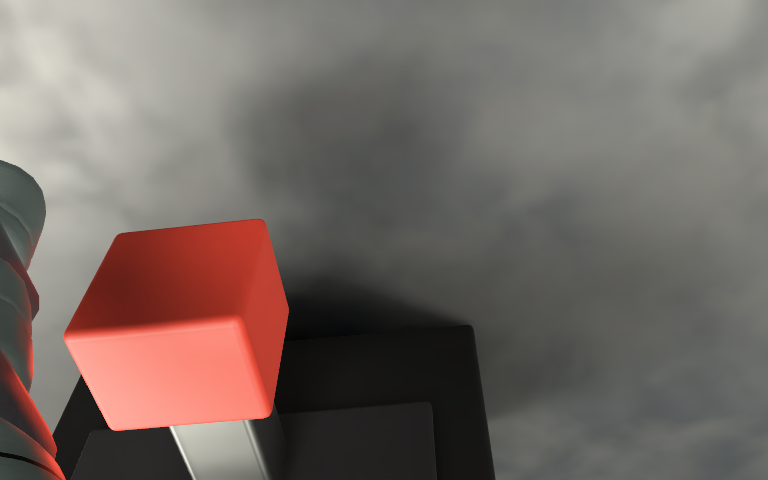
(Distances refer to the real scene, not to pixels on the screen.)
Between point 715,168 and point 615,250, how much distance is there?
0.036 m

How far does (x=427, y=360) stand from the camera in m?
0.222

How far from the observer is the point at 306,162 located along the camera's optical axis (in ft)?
0.656

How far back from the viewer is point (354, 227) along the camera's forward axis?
0.212 metres

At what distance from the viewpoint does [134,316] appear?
141mm

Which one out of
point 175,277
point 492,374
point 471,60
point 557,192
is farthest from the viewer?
point 492,374

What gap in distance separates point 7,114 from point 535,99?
14.0 centimetres

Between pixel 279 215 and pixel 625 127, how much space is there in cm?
9.9

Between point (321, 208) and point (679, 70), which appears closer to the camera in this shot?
point (679, 70)

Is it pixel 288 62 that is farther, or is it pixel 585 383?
pixel 585 383

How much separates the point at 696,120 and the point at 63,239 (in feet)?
0.599

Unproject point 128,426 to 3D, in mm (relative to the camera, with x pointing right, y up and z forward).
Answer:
(-54, -40, 154)

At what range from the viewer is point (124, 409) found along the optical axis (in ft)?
0.494

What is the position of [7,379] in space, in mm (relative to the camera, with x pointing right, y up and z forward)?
(-44, -16, 85)

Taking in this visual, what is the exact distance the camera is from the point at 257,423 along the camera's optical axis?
0.557 feet

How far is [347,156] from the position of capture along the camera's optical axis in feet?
0.652

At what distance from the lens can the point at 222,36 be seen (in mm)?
179

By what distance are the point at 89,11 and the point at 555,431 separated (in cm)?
20.4

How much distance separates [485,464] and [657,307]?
82mm

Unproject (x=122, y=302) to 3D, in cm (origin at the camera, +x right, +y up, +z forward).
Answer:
(-5.2, -1.3, 14.5)

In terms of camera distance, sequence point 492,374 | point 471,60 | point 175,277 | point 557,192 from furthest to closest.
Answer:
1. point 492,374
2. point 557,192
3. point 471,60
4. point 175,277

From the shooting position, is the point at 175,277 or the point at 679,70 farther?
the point at 679,70

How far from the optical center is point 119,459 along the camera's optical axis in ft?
0.657
